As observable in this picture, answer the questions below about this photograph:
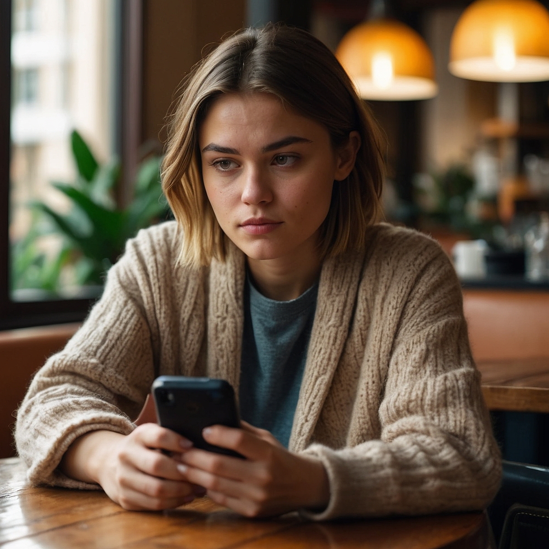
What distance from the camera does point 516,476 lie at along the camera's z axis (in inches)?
51.8

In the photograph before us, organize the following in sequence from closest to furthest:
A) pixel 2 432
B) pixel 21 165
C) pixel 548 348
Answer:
1. pixel 2 432
2. pixel 548 348
3. pixel 21 165

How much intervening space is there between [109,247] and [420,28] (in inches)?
223

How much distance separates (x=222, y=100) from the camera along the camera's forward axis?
4.33ft

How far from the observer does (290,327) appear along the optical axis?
1.48 m

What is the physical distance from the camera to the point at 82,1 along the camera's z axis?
377 cm

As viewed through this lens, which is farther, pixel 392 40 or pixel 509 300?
pixel 392 40

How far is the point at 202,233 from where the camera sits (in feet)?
4.95

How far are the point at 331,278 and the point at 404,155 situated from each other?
22.3ft

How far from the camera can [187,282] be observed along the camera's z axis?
152cm

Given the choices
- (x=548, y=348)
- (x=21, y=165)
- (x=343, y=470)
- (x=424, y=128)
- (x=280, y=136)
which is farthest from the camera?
(x=424, y=128)

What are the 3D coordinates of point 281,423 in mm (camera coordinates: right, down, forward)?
(13, 272, 1476)

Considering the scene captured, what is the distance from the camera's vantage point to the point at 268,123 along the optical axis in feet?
4.17

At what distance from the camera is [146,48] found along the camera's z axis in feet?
12.2

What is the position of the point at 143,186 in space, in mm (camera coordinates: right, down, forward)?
(-523, -351, 3215)

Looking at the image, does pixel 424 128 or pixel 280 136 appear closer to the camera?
pixel 280 136

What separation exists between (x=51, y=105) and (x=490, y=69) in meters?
2.01

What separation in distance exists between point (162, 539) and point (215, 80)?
75cm

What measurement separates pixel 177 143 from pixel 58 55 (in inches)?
104

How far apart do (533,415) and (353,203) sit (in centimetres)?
83

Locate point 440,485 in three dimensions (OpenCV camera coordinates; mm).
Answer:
(211, 267, 1028)

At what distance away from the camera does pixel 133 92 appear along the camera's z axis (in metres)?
3.71

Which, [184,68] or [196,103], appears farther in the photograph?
[184,68]
